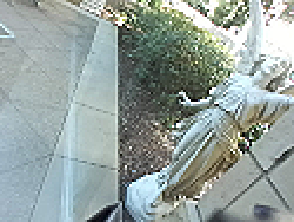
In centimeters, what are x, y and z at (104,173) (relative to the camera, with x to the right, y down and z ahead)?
(-31.9, 47.4, 162.8)

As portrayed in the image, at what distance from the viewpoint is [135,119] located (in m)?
2.279

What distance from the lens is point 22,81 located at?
5.976ft

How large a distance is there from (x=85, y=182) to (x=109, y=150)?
0.409 m

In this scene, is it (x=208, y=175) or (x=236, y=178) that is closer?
(x=236, y=178)

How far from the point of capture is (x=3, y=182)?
122.5cm

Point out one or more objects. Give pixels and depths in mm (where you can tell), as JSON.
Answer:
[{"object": "robed statue", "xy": [215, 133], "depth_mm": 1011}, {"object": "bush", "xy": [180, 55]}]

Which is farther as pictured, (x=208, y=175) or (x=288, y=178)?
(x=208, y=175)

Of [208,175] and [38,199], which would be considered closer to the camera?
[208,175]

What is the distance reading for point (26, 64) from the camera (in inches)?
83.18

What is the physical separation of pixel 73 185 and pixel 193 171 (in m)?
0.759

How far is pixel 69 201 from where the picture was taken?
1226mm

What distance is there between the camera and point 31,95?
186.4cm

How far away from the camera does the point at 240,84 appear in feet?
3.232

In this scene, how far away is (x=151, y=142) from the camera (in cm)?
207.0

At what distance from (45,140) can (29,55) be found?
113.7cm

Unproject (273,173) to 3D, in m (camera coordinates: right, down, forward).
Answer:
(0.333, 0.164, 0.536)

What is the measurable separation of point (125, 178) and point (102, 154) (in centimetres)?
28.3
